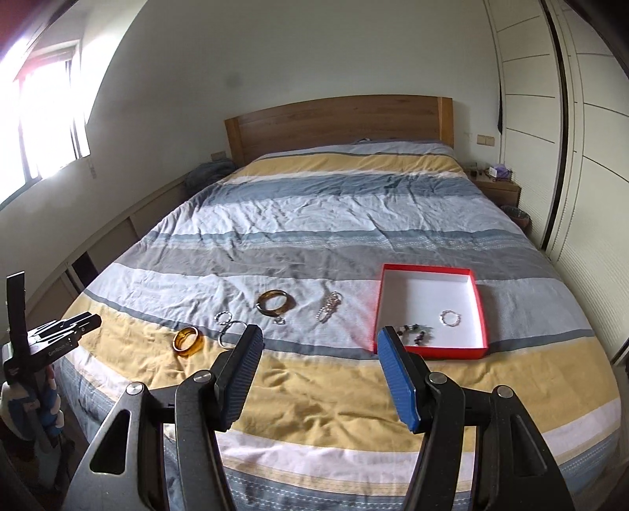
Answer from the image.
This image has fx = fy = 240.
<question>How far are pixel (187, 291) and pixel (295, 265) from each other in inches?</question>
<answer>Straight line: 12.3 inches.</answer>
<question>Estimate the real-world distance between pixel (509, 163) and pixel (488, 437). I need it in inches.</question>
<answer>86.1 inches</answer>
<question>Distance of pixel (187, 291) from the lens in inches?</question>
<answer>Around 23.6 inches.</answer>
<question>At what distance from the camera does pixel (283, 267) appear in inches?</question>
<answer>Approximately 25.0 inches.</answer>
